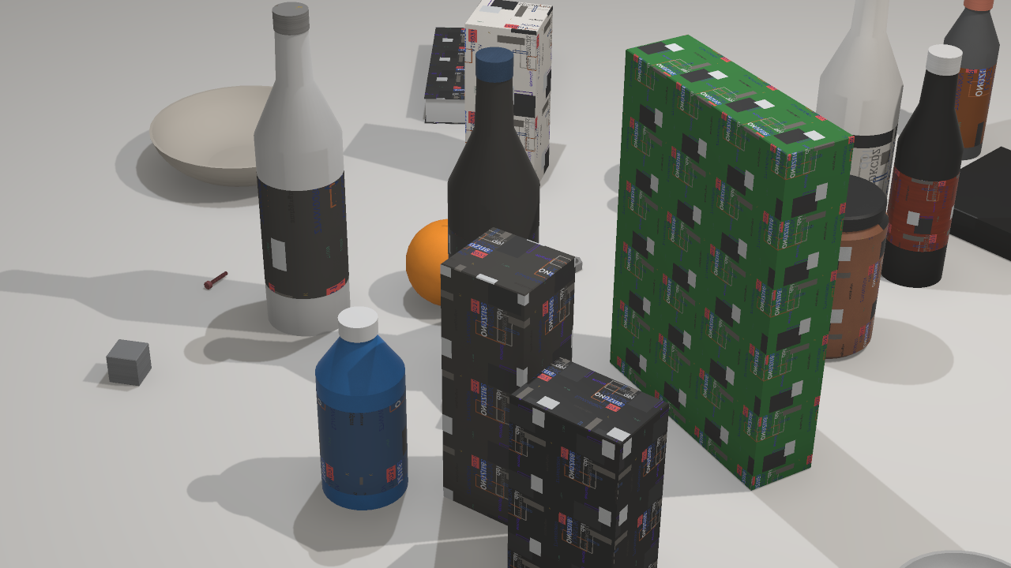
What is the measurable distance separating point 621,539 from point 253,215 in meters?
0.676

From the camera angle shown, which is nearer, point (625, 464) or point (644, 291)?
point (625, 464)

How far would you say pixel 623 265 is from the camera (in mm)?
1435

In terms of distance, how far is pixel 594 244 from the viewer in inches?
66.01

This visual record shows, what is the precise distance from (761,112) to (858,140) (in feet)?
1.099

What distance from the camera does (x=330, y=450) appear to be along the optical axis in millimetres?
1308

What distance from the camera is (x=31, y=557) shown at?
127.8cm

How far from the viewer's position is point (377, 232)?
1.692 metres

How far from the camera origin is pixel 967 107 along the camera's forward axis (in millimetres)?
1800

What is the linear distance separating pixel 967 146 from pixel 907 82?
7.75 inches

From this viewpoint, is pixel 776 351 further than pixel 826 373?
No

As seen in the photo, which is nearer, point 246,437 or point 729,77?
point 729,77

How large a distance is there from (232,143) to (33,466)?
1.855 feet

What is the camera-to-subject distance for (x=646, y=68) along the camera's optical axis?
4.340 feet

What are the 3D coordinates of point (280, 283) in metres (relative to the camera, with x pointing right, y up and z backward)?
(-0.200, 0.000, -1.510)

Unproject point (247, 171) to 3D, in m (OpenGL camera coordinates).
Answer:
(-0.259, 0.113, -1.707)

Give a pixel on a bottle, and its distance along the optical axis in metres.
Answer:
(301,189), 1.453 metres

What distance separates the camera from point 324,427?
51.25 inches
